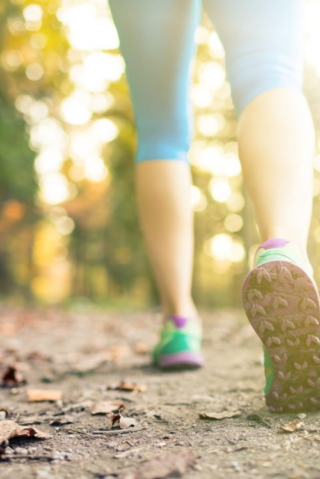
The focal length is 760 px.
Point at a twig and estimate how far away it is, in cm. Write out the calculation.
Location: (118, 431)
Opposite edges: (92, 433), (147, 428)
Apparent size = √((147 − 92)² + (433 − 428)²) = 55 px
True size ≈ 6.9 cm
Distance from the camera = focal length × true size ÷ apparent size = 760 × 6.9 ÷ 55 = 95.3 cm
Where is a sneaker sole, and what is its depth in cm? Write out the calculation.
Location: (181, 360)
Opposite edges: (159, 362), (203, 359)
Apparent size = √((203 − 159)² + (362 − 359)²) = 44 px
True size ≈ 7.9 cm
Distance from the camera = focal length × true size ÷ apparent size = 760 × 7.9 ÷ 44 = 136.5 cm
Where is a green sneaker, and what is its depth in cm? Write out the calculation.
Location: (179, 343)
Opposite edges: (171, 368), (188, 318)
Apparent size = √((188 − 171)² + (368 − 318)²) = 53 px
True size ≈ 9.3 cm
Distance from the camera = focal length × true size ÷ apparent size = 760 × 9.3 ÷ 53 = 133.4 cm
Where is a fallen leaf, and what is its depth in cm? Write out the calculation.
Location: (219, 415)
Opposite edges: (199, 416), (240, 413)
Apparent size = √((240 − 199)² + (416 − 413)²) = 41 px
True size ≈ 5.4 cm
Distance from the camera = focal length × true size ÷ apparent size = 760 × 5.4 ÷ 41 = 100.1 cm
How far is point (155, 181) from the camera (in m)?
1.322
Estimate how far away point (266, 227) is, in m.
0.952
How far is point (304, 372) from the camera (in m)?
0.910
